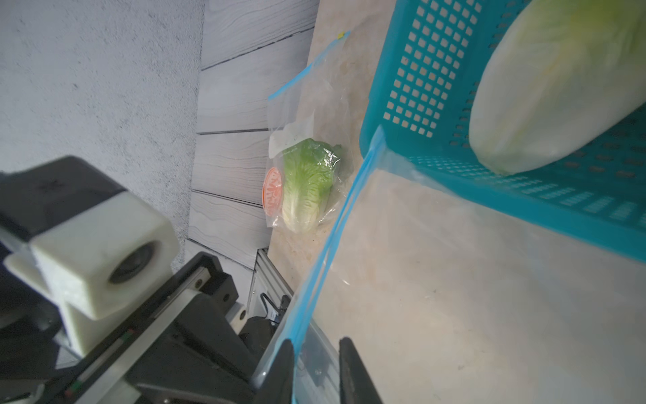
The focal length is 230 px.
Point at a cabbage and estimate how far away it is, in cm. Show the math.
Location: (310, 160)
Edges: (310, 229), (311, 138)
Span in the image = √((311 − 310)² + (229 − 138)²) = 91 px
Real span ≈ 15.8 cm
Depth = focal length × real span / span in the image = 230 × 15.8 / 91 = 39.9 cm
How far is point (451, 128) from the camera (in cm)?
26.4
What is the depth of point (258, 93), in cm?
54.8
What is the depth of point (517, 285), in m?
0.221
